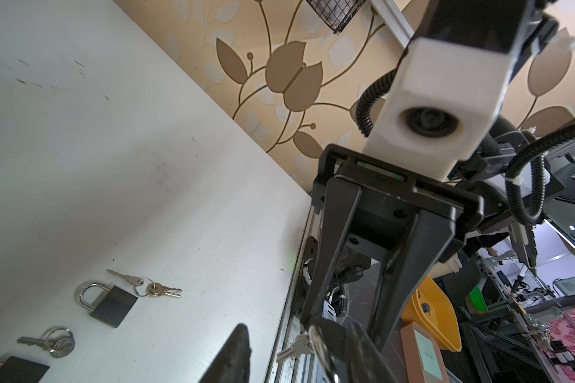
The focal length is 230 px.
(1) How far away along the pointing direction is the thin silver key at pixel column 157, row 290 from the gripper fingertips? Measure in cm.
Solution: The thin silver key at pixel column 157, row 290: 15.2 cm.
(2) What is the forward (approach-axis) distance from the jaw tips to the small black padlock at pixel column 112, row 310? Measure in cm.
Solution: 11.1 cm from the fingertips.
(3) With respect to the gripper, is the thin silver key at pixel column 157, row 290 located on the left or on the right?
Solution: From what I can see, left.
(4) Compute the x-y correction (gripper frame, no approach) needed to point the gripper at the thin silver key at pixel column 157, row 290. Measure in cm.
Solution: To line the gripper up with the thin silver key at pixel column 157, row 290 in its own frame, it should move 17.5 cm to the left and 12.9 cm down.
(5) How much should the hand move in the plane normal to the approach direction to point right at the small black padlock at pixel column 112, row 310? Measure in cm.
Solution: The gripper should go 19.7 cm to the left and 11.4 cm down.
